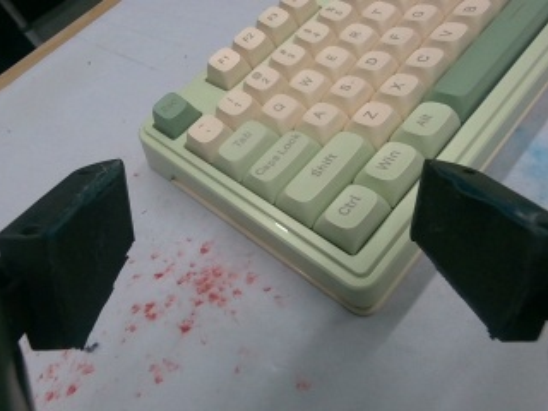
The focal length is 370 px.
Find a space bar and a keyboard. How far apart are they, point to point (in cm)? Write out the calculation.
Space bar: pixel (461, 89), depth ≈ 14.3 cm
Keyboard: pixel (358, 88), depth ≈ 15.8 cm
Gap in the image plane ≈ 3.6 cm
Depth gap = 15.8 − 14.3 = 1.5 cm
Distance = √(gap in the image plane² + depth gap²) = √(3.6² + 1.5²) = 3.9 cm
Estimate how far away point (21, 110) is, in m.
0.314
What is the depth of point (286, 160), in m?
0.147
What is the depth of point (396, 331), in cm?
12.7
